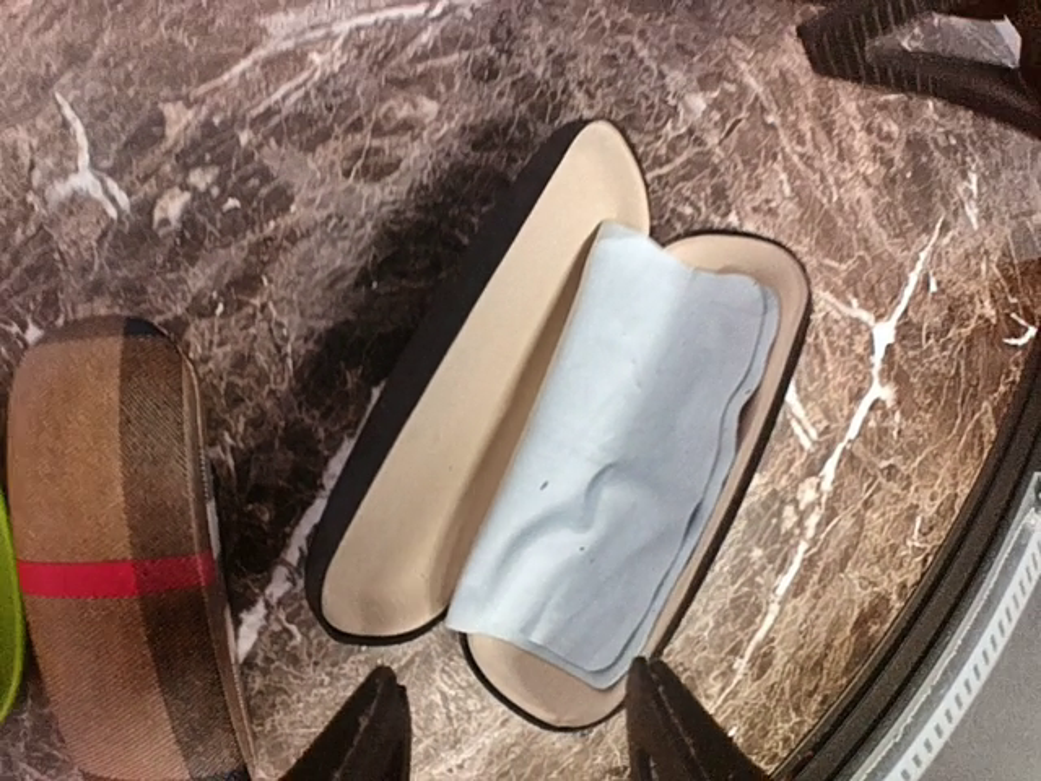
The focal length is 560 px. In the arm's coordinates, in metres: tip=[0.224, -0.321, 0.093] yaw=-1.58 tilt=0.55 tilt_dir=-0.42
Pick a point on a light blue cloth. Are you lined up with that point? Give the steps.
Light blue cloth: pixel (623, 459)
Where the gripper would land: (467, 599)
Error right in the picture: about 0.050 m
Error up in the picture: about 0.038 m
Picture right, in the arm's axes = (cos(yaw), sin(yaw)) = (cos(-1.58), sin(-1.58)) = (-0.009, -1.000)
Picture up, in the arm's axes = (-sin(yaw), cos(yaw)) = (1.000, -0.009)
Move = error right * picture right + error up * picture up = 0.050 * (-0.009, -1.000) + 0.038 * (1.000, -0.009) = (0.038, -0.050) m
Target = tip + move = (0.224, -0.321) + (0.038, -0.050) = (0.262, -0.371) m
Distance to move = sqrt(0.038^2 + (-0.050)^2) = 0.063 m
Lined up (within 0.02 m)? 0.063 >= 0.02, so no
